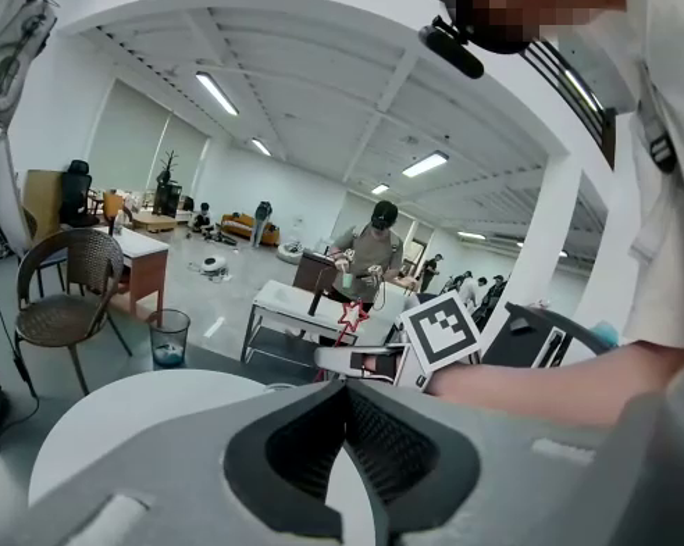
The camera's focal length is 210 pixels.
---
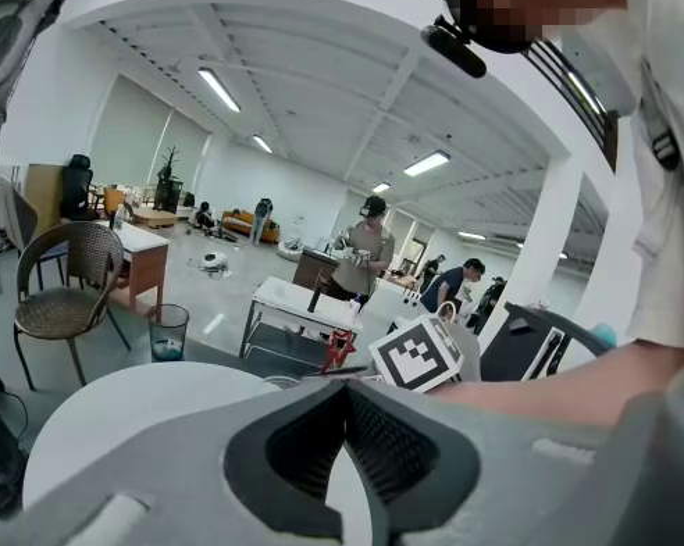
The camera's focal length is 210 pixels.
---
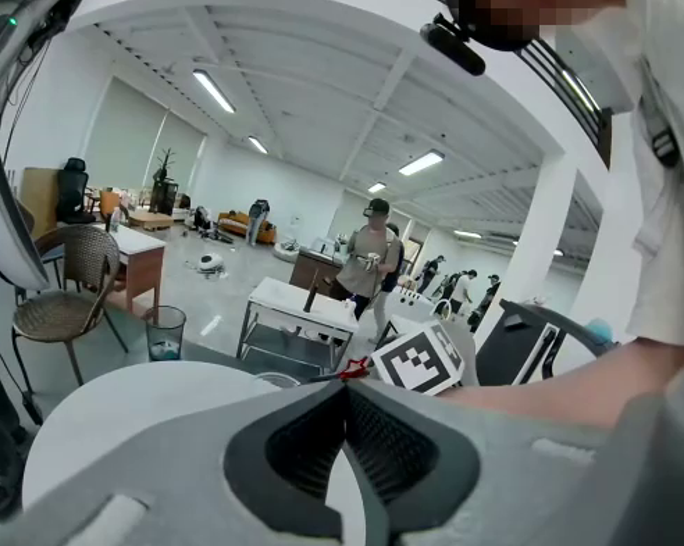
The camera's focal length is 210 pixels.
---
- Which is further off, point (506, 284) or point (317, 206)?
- Point (317, 206)
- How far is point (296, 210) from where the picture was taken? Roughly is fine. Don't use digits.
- Five hundred thirteen centimetres
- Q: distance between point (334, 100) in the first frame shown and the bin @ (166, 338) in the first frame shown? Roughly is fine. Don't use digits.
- Three hundred twelve centimetres
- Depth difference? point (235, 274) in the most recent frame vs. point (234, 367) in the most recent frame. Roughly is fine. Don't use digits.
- Two hundred eleven centimetres
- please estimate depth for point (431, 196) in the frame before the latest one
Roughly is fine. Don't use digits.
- Four hundred thirty-two centimetres
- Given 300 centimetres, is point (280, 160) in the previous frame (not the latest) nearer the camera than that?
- No
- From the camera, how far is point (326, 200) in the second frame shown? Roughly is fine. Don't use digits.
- Five hundred eight centimetres
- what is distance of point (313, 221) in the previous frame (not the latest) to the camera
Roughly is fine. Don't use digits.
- Five hundred nineteen centimetres
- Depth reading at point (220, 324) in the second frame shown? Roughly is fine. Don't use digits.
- One hundred ninety-five centimetres
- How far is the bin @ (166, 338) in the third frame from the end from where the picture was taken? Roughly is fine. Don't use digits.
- Ninety-three centimetres
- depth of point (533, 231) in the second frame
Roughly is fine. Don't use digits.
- One hundred thirty-seven centimetres
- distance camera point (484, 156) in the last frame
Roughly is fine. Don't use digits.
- Two hundred twenty centimetres
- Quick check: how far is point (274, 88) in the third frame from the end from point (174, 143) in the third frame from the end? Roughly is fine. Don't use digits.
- Three hundred centimetres
